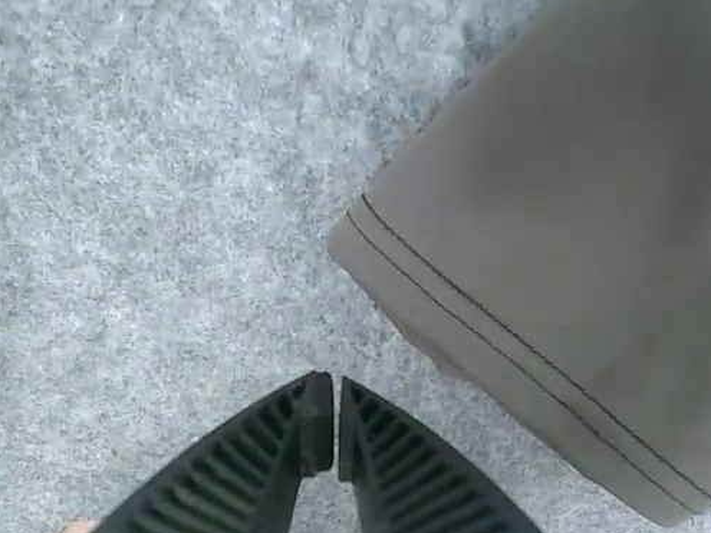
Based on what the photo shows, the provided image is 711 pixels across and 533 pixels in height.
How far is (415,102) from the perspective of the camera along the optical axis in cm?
21.0

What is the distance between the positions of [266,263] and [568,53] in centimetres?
11.8

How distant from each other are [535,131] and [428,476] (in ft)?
0.360

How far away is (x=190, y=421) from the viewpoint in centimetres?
24.7

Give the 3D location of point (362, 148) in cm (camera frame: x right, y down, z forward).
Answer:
(0.2, -3.9, 21.5)

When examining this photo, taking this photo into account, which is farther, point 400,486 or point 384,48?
point 384,48

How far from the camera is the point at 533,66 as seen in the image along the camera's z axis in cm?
17.2

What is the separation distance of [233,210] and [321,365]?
0.065 m

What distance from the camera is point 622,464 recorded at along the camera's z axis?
20.1cm

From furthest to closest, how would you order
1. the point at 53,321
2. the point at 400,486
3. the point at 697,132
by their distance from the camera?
1. the point at 53,321
2. the point at 697,132
3. the point at 400,486

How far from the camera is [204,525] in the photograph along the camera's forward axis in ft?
0.293

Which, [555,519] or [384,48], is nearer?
[384,48]

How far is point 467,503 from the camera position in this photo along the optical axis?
0.094 meters

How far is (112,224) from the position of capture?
8.92 inches

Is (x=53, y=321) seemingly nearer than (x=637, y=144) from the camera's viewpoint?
No

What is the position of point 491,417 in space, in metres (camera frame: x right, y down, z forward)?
(0.053, 0.058, 0.246)

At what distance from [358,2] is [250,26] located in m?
0.034

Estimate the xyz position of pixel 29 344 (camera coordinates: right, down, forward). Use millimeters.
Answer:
(-119, 28, 241)

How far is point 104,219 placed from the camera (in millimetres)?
226

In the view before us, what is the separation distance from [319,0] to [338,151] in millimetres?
46

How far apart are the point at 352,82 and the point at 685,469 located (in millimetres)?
161

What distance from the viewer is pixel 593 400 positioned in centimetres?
19.5

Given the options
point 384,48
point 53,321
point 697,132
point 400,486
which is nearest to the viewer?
point 400,486
